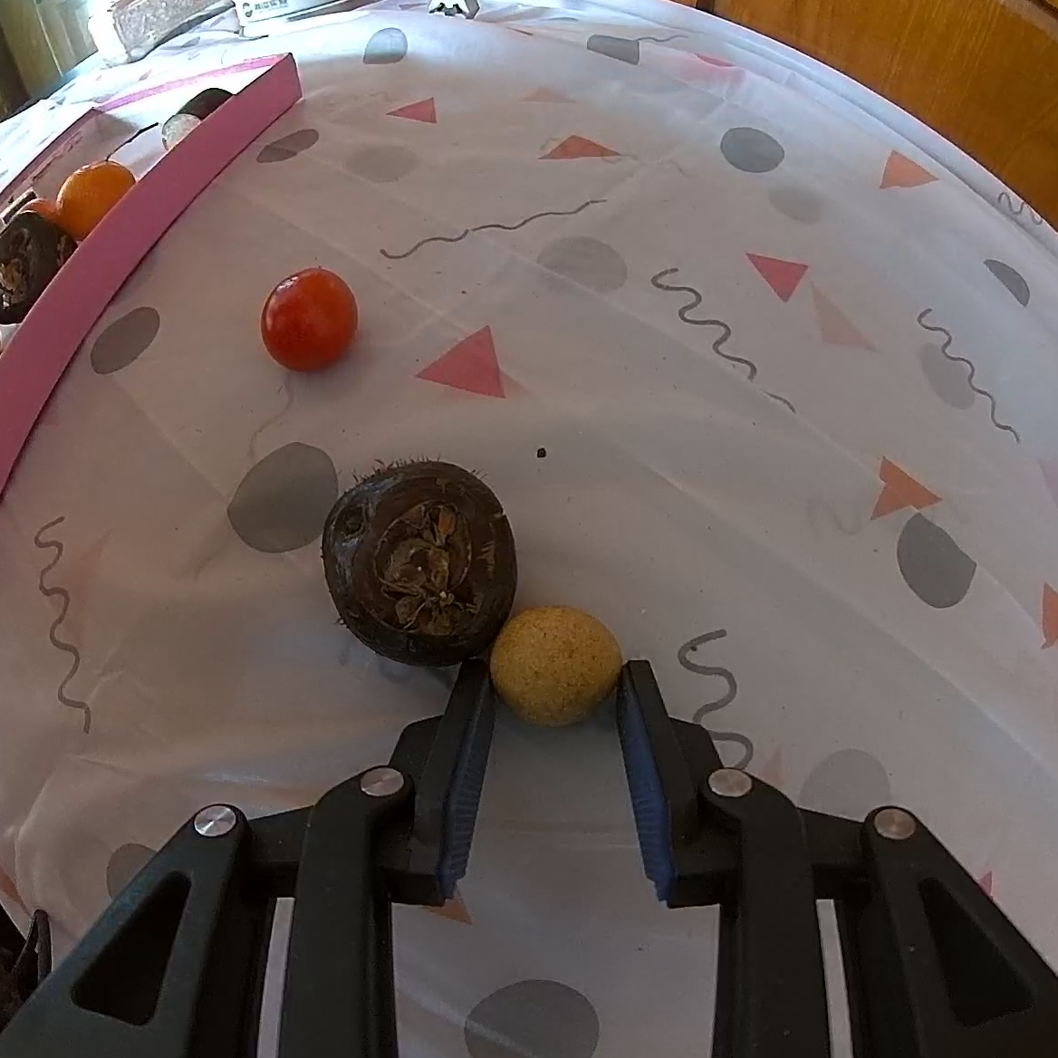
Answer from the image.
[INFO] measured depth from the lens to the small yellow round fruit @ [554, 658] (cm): 11
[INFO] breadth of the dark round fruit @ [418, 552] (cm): 4
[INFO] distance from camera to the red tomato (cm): 13
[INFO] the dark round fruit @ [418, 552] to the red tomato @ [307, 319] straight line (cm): 8
